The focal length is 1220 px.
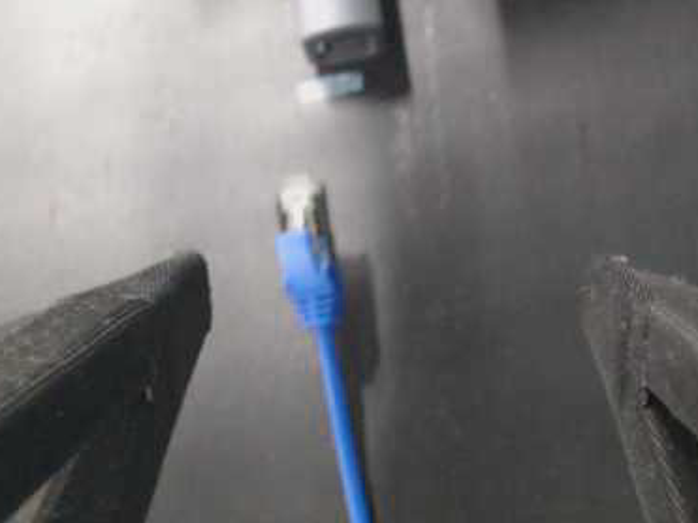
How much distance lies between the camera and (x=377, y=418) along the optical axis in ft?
1.010

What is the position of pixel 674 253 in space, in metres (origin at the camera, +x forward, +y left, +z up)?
(0.312, -0.084, 0.002)

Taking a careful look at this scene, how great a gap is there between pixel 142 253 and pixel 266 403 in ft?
0.184

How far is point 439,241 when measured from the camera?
1.059ft

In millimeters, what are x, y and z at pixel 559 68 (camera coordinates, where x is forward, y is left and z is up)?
(335, -58, 53)

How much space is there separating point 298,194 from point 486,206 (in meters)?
0.052

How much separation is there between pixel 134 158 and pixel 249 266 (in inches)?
1.90

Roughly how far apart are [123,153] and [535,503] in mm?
150

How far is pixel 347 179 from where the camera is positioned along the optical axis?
1.094ft

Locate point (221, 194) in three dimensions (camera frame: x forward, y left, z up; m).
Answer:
(0.337, 0.035, 0.018)

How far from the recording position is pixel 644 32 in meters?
0.335

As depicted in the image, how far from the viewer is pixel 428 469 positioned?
30.2cm

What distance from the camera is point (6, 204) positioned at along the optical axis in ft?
1.137

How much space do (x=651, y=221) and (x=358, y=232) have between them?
0.253ft

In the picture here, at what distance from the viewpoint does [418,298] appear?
0.318 metres

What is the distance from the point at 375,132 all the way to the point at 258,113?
34 mm

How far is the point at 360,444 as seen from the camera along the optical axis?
306mm

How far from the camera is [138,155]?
346 mm
